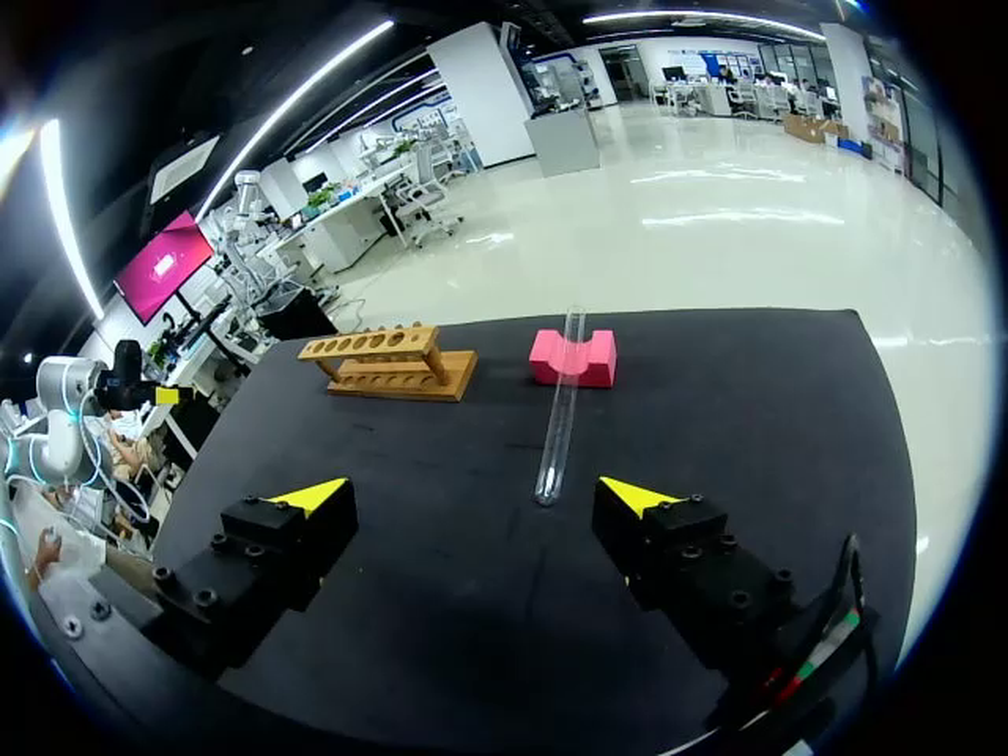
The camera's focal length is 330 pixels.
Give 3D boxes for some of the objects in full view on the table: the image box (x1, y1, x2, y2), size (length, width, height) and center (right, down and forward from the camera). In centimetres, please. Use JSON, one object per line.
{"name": "pink block", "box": [529, 329, 617, 387], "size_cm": [8.3, 3.9, 3.9], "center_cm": [7.2, -1.6, 32.6]}

